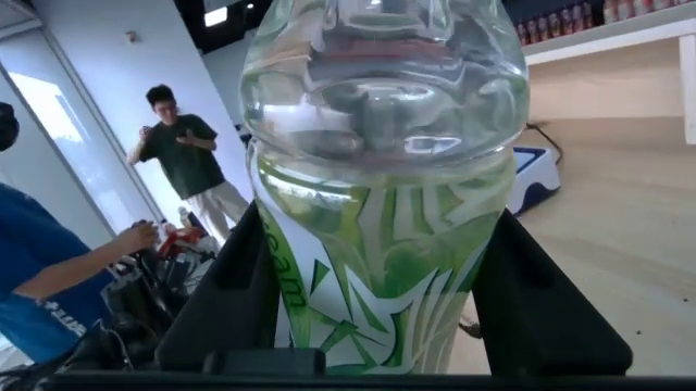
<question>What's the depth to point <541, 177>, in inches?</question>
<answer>about 19.6 in</answer>
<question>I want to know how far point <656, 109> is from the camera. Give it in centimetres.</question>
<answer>about 58.7 cm</answer>
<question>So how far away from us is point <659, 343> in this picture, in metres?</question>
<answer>about 0.254 m</answer>
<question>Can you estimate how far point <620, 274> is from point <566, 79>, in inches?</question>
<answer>about 22.2 in</answer>
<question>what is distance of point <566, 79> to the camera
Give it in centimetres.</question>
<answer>about 74.0 cm</answer>
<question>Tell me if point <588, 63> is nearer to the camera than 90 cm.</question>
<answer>yes</answer>
